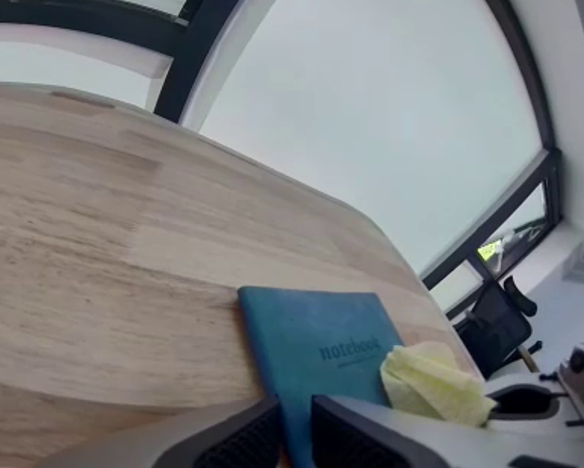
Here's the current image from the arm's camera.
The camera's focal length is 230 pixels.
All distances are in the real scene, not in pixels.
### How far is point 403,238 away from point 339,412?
1281 mm or so.

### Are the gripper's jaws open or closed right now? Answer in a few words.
Slightly open

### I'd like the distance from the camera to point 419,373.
I'd say 117 mm.

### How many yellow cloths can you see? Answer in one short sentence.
There is one yellow cloth.

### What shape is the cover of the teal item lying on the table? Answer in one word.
Rectangular

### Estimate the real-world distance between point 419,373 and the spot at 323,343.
Just about 68 mm.

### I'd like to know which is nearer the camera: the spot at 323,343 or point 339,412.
It looks like point 339,412 is nearer.

